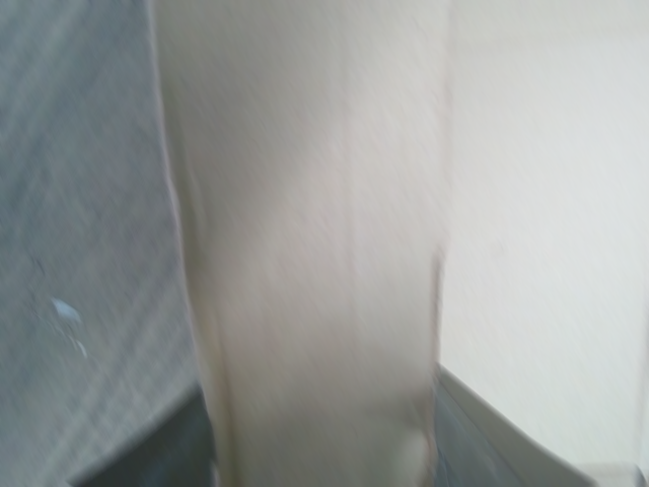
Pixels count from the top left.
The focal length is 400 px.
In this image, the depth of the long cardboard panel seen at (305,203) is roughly 6.7cm.
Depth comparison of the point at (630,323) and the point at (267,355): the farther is the point at (630,323).
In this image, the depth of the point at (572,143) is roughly 14.8cm.
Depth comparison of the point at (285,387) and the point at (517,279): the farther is the point at (517,279).
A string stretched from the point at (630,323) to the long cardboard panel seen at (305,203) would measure 15.7cm.
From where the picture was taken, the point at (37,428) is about 17.4cm away.
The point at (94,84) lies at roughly 15.2cm from the camera.
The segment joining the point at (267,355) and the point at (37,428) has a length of 16.8cm.
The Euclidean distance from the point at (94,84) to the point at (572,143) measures 18.4cm.
